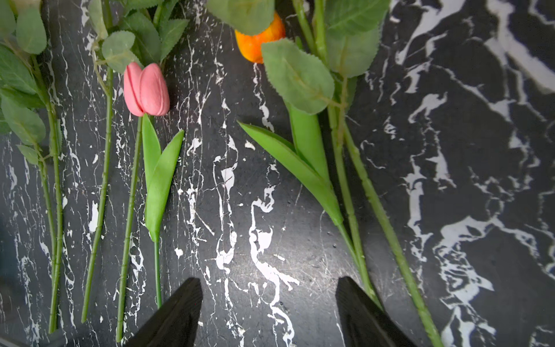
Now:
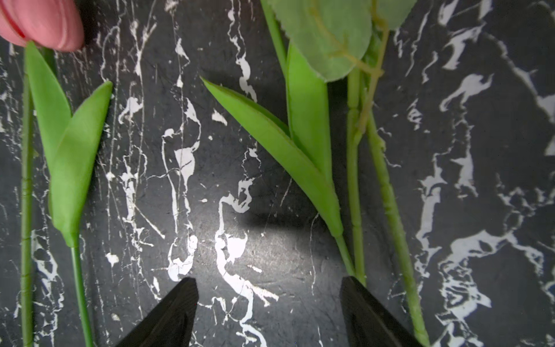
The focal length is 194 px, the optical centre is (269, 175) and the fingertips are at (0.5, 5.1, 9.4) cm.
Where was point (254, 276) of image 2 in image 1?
[279, 263]
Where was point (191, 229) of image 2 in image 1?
[232, 227]
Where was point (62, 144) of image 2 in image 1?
[155, 172]
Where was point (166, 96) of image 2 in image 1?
[216, 135]
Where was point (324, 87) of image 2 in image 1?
[315, 117]
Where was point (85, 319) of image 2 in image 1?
[159, 301]
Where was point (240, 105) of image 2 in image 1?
[262, 135]
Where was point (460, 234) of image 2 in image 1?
[448, 221]
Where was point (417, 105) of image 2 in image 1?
[390, 121]
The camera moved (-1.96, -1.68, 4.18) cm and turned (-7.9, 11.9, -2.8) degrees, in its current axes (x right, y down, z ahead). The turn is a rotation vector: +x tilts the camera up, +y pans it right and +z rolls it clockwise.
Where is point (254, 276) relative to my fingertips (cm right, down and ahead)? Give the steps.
Match in image 1: (279, 263)
Lens distortion: small
Corrected for the turn = (279, 263) rotated by (7.9, -11.9, 2.8) degrees = (235, 233)
Parallax in y = 233 - 276 = -43 px
Pixels from centre = 233 - 175 = 58 px
Depth = (focal length * move down - pixels from centre * move ahead) / parallax = (194 * (-1.68) - 58 * 4.18) / (-43) = (-325.92 - 242.44) / (-43) = -568.36 / (-43) = 13.2 cm
Right of the camera ~ -1.0 cm
Down from the camera ~ 6.4 cm
From the fingertips = (right, down, depth) - fingertips = (-1.0, 6.4, 13.2) - (0.5, 5.1, 9.4) = (-1.5, 1.3, 3.8) cm
Between the fingers? no
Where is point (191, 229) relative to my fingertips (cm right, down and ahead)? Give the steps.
Match in image 1: (232, 227)
Lens distortion: small
Corrected for the turn = (232, 227) rotated by (7.9, -11.9, 2.8) degrees = (187, 199)
Parallax in y = 199 - 229 = -30 px
Pixels from centre = 199 - 175 = 24 px
Depth = (focal length * move down - pixels from centre * move ahead) / parallax = (194 * (-1.68) - 24 * 4.18) / (-30) = (-325.92 - 100.32) / (-30) = -426.24 / (-30) = 14.2 cm
Right of the camera ~ -5.7 cm
Down from the camera ~ 3.7 cm
From the fingertips = (right, down, depth) - fingertips = (-5.7, 3.7, 14.2) - (0.5, 5.1, 9.4) = (-6.2, -1.4, 4.8) cm
Between the fingers? no
